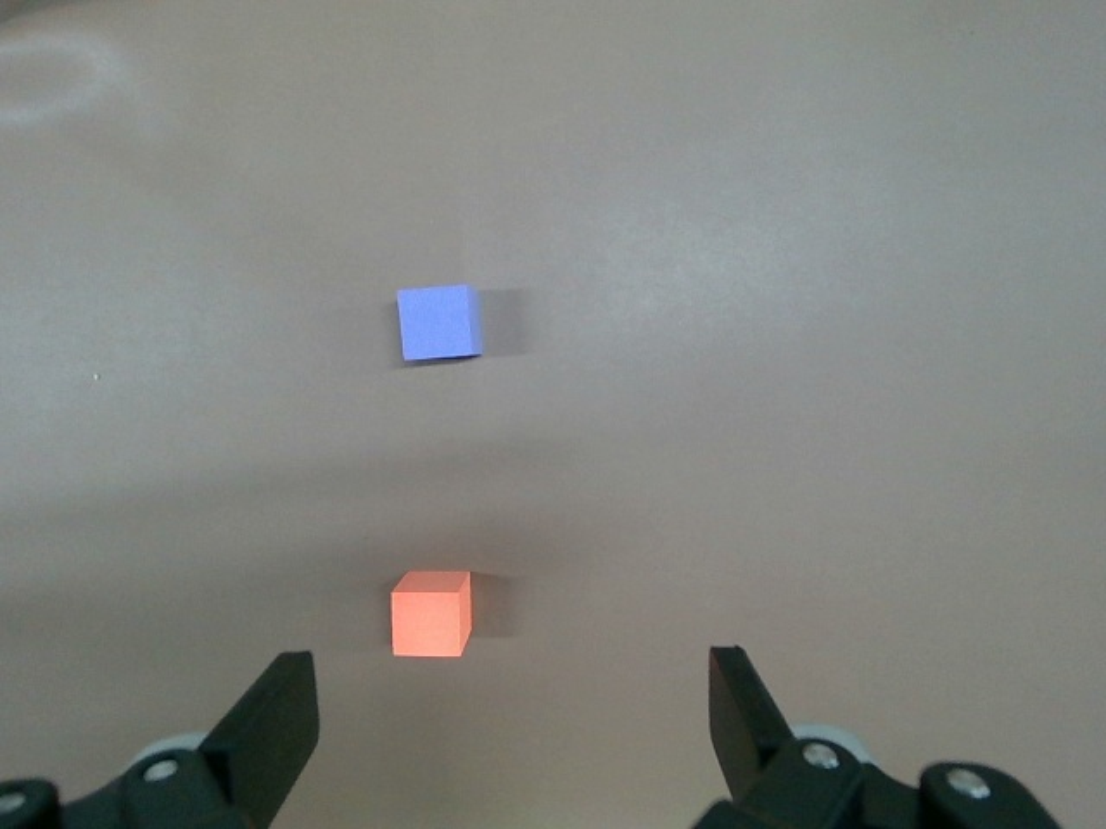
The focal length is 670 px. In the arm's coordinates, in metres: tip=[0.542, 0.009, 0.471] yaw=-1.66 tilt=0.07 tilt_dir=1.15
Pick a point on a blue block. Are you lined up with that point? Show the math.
Blue block: at (439, 318)
Spot straight below the gripper: (572, 433)
Error right in the image ≈ -0.109 m
Error up in the image ≈ 0.106 m
Image right, in the arm's axes = (cos(yaw), sin(yaw)) = (cos(-1.66), sin(-1.66)) = (-0.089, -0.996)
Image up, in the arm's axes = (-sin(yaw), cos(yaw)) = (0.996, -0.089)
Move = error right · image right + error up · image up = -0.109 · (-0.089, -0.996) + 0.106 · (0.996, -0.089) = (0.115, 0.099) m
New position = tip + move = (0.542, 0.009) + (0.115, 0.099) = (0.657, 0.108) m
Distance to move = √(0.115² + 0.099²) = 0.152 m
Lined up (within 0.02 m)? 0.152 ≥ 0.02, so no
